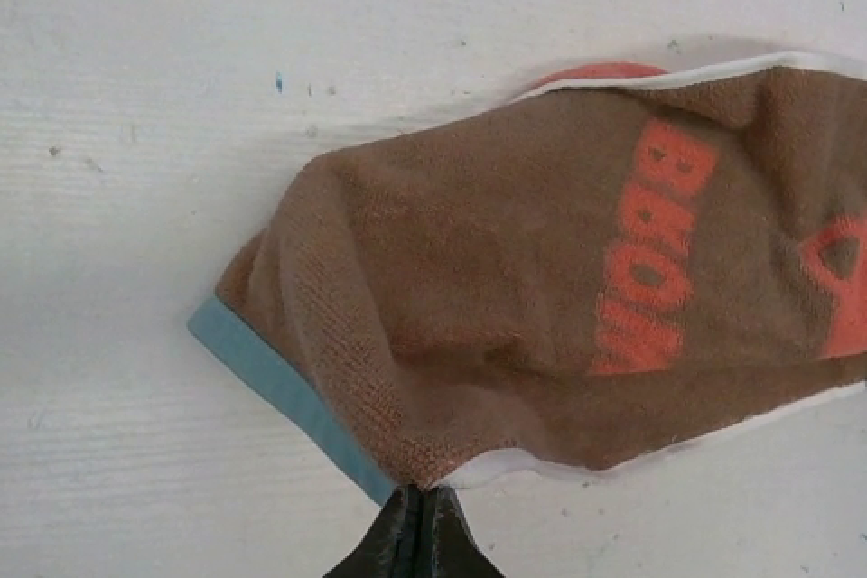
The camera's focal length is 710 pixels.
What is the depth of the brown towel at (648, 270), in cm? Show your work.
True span ≈ 15.9 cm
Edges: (584, 69), (700, 434)
Span in pixels = sqrt((700 - 584)^2 + (434 - 69)^2) = 383 px
Distance = focal length * true span / span in pixels = 710 * 15.9 / 383 = 29.5 cm
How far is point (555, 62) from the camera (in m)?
0.274
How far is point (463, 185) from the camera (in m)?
0.256
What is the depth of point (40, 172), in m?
0.231
